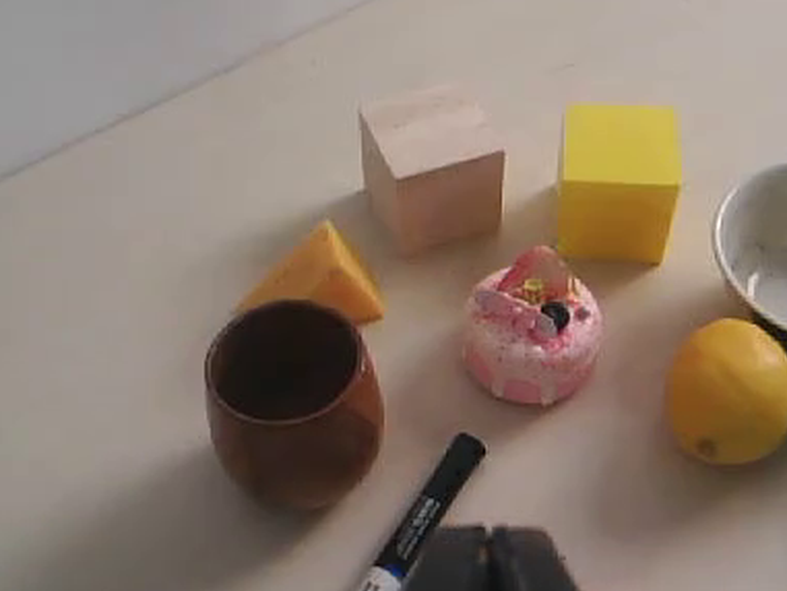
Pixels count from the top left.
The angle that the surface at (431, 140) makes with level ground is 1°.
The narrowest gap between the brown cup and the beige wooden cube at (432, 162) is 0.10 meters.
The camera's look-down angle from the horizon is 49°.
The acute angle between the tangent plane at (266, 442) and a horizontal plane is 82°.
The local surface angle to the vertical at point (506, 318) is 48°.
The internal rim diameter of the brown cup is 0.06 meters.
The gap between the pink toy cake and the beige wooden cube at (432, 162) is 0.06 meters.
